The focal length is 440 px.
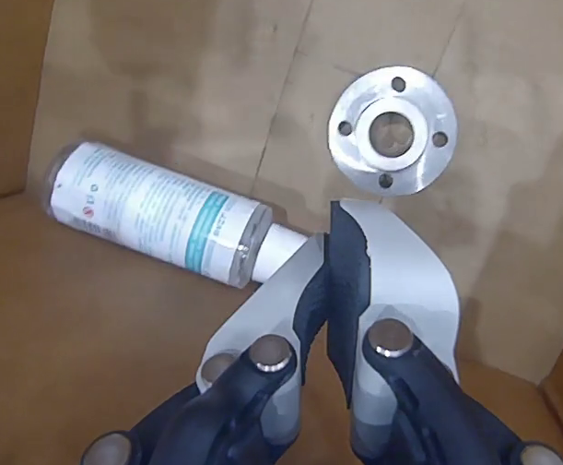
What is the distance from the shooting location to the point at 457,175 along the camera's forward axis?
198 mm

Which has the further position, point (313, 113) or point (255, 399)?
point (313, 113)

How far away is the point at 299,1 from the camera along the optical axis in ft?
0.636

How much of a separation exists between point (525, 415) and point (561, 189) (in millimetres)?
108

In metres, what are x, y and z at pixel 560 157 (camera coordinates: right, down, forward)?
(0.124, -0.034, 0.185)

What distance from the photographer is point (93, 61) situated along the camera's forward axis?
0.221 metres

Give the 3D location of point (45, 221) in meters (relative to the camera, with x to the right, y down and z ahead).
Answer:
(-0.116, -0.005, 0.228)

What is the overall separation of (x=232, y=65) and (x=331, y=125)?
5.3 cm

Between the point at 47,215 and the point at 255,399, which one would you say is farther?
the point at 47,215

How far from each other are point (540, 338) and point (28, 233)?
0.253m

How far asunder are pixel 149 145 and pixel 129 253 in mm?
54

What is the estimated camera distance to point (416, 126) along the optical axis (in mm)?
191

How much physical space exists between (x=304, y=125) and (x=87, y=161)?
10.2 cm

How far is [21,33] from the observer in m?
0.211

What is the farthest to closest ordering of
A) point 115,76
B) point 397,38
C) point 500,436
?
point 115,76 > point 397,38 > point 500,436

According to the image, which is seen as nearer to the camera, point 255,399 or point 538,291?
point 255,399

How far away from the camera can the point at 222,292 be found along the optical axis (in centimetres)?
21.4

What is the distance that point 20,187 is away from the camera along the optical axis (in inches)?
9.60

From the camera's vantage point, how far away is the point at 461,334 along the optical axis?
21.9 cm

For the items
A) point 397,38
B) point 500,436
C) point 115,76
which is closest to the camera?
point 500,436

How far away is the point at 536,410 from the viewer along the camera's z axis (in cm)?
20.0

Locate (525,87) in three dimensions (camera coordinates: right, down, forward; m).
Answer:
(0.105, -0.064, 0.181)

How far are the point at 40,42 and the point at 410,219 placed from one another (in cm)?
19.5
